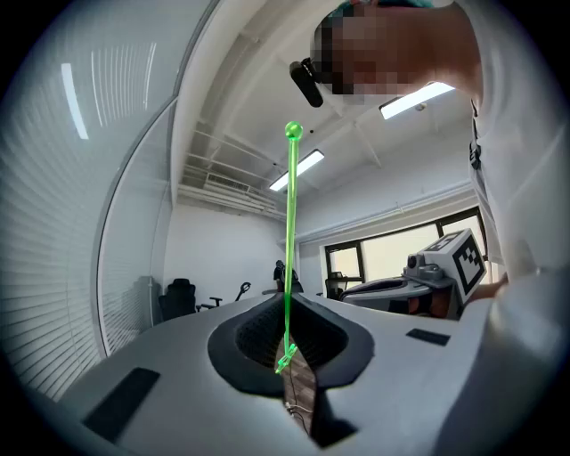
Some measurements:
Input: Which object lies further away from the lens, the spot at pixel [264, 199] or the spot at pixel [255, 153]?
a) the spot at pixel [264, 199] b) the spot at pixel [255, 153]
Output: a
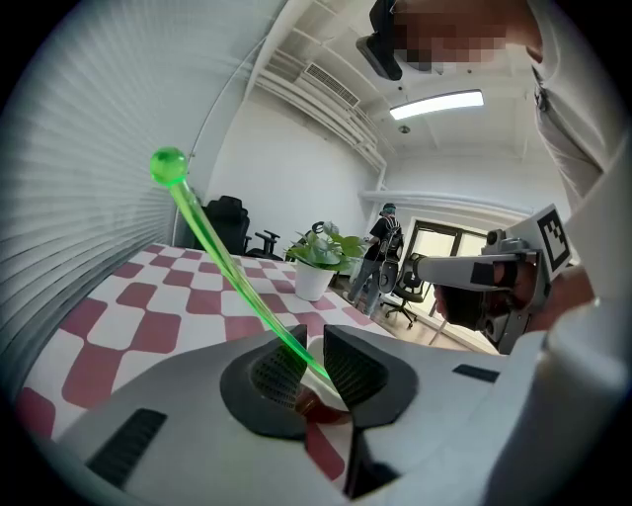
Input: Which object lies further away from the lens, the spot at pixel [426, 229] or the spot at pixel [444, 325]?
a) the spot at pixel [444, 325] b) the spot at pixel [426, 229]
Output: b
